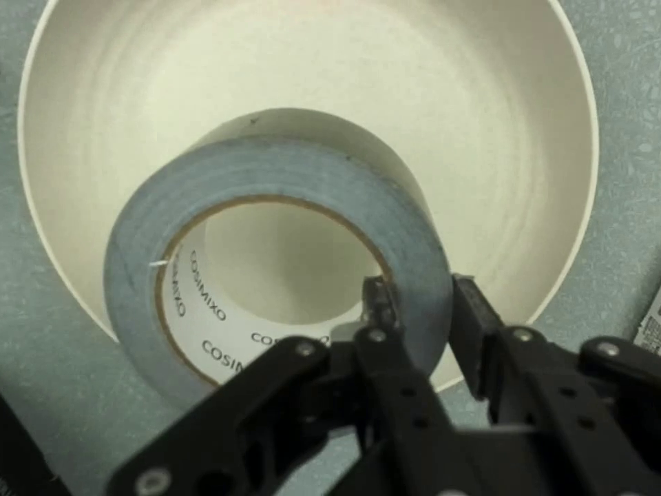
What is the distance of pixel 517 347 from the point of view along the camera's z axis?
0.122m

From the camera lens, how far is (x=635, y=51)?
8.78 inches

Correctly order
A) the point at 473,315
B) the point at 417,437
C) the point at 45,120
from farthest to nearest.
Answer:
the point at 45,120
the point at 473,315
the point at 417,437

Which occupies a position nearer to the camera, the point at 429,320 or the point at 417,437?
the point at 417,437

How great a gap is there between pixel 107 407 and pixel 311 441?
0.864 feet

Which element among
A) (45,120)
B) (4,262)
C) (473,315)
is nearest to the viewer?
(473,315)

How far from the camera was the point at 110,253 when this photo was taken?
6.37 inches

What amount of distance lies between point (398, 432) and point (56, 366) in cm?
30.2

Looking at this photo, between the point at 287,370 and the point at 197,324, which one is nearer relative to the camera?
the point at 287,370

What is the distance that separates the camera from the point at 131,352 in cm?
17.8

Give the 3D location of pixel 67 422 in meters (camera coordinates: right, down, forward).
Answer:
(-0.179, 0.119, 0.342)

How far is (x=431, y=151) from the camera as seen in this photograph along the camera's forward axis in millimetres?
242

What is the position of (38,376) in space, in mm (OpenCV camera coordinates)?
(-189, 83, 324)

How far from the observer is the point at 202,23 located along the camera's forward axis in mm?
222

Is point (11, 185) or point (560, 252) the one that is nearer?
point (560, 252)

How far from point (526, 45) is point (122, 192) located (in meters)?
0.197

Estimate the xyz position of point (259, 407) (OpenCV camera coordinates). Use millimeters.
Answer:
(-14, 32, 100)

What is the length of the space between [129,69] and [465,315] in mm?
183

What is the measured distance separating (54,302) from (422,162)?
22.7cm

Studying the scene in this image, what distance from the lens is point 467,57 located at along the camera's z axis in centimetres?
22.1

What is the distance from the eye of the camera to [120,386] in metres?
0.325

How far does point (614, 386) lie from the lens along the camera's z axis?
0.115 meters

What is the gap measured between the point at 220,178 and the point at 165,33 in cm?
11.3
